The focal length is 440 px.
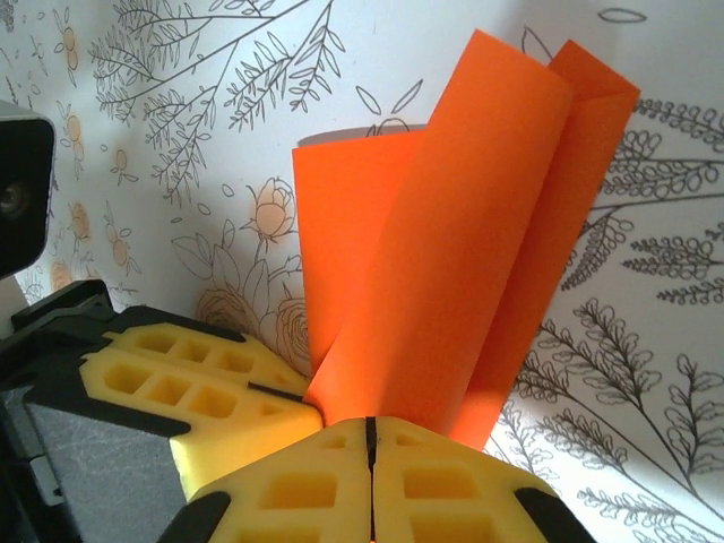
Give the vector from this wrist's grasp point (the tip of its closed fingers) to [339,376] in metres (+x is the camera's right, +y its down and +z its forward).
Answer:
(-0.007, -0.010, 0.015)

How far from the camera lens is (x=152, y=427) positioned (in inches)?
3.94

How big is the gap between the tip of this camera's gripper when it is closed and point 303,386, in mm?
41

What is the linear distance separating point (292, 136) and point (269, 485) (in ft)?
0.29

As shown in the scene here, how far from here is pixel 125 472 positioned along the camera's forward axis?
0.10 m

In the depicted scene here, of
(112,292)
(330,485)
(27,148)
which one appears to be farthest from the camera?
(112,292)

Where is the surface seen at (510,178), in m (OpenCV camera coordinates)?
(0.026, -0.016, 0.078)

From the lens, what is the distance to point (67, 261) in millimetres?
237

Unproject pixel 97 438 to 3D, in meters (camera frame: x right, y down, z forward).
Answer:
(-0.061, 0.038, 0.099)

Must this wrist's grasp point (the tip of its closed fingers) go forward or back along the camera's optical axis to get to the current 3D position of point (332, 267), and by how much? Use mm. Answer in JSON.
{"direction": "forward", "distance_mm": 26}

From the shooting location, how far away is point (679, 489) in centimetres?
8.3

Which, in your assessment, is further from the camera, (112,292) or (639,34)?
(112,292)

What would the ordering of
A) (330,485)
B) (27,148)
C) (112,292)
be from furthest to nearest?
1. (112,292)
2. (27,148)
3. (330,485)

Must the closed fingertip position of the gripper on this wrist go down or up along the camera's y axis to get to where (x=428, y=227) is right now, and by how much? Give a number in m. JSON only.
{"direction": "up", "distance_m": 0.044}

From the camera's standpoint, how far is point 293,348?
140 mm

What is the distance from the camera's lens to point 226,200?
145 millimetres

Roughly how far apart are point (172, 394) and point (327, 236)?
0.06 meters

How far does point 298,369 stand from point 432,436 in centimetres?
7.0

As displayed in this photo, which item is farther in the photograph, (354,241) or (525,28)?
(354,241)

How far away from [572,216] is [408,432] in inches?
2.00

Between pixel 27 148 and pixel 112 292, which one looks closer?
pixel 27 148

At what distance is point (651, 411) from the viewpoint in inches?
3.26

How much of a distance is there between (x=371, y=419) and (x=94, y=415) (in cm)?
6.4

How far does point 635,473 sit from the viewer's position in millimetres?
87

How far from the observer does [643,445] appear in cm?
8.5

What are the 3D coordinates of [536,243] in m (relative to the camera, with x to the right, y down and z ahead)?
(0.033, -0.005, 0.085)

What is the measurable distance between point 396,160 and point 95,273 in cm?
18.5
